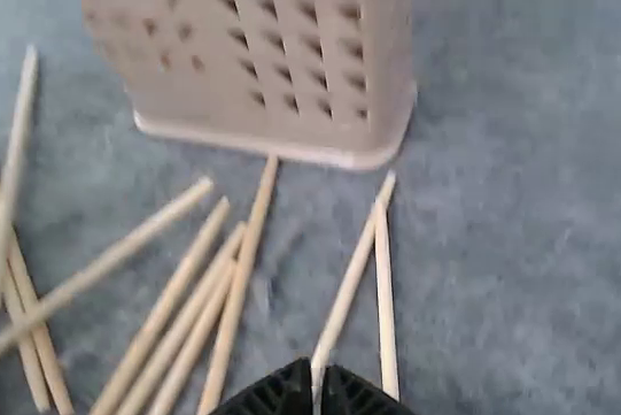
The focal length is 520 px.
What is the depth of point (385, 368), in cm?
19.6
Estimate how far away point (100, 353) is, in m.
0.211
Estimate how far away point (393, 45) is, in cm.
20.5
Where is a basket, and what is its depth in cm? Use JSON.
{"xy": [258, 68], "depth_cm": 21.9}
